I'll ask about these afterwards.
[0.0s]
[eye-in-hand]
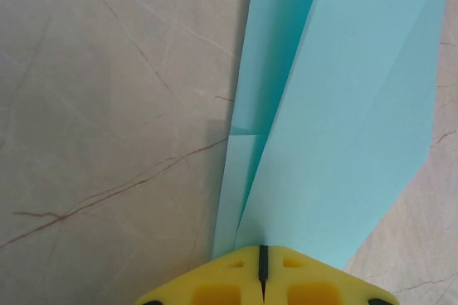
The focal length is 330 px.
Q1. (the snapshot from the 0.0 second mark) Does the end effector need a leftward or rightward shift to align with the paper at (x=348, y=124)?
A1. Right

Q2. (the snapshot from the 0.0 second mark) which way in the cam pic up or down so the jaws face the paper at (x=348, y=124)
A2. Up

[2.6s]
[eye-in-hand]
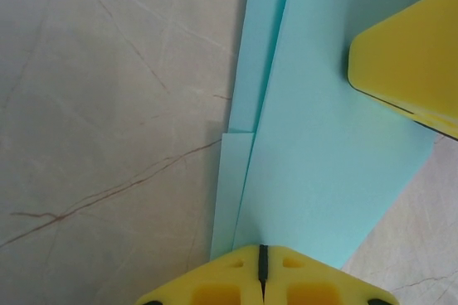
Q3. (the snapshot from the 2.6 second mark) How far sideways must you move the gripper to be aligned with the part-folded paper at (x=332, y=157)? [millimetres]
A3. Right: 22 millimeters

